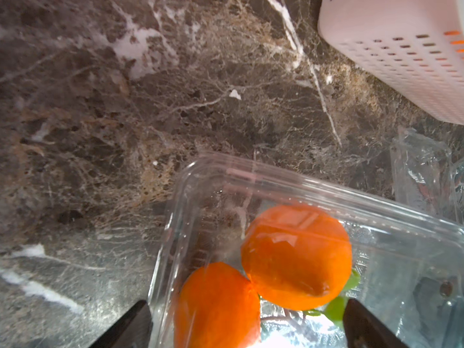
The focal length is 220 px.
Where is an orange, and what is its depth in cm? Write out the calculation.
Pixel: (223, 319)
Opposite edges: (174, 325), (260, 325)
Size in the image = 260 - 174 = 86 px
Actual size ≈ 5.2 cm
Distance from the camera = focal length × actual size / size in the image = 220 × 5.2 / 86 = 13.3 cm
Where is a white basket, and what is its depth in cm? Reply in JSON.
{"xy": [428, 45], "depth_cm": 13.3}
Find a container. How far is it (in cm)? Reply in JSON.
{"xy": [219, 197], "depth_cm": 16.0}
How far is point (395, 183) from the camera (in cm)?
29.7
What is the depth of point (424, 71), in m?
0.172
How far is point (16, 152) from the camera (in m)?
0.101
